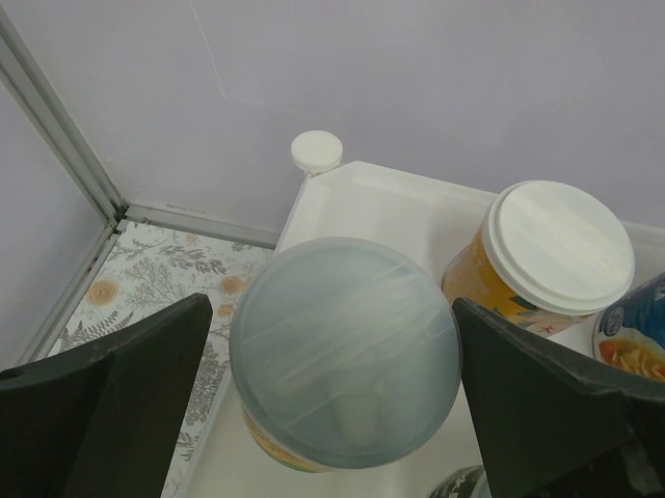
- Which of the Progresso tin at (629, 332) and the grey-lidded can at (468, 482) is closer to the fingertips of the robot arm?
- The grey-lidded can
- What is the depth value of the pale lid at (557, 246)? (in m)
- 0.172m
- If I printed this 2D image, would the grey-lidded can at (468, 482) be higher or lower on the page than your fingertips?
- Lower
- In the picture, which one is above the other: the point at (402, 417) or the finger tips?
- The finger tips
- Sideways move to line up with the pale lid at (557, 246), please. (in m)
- 0.099m right
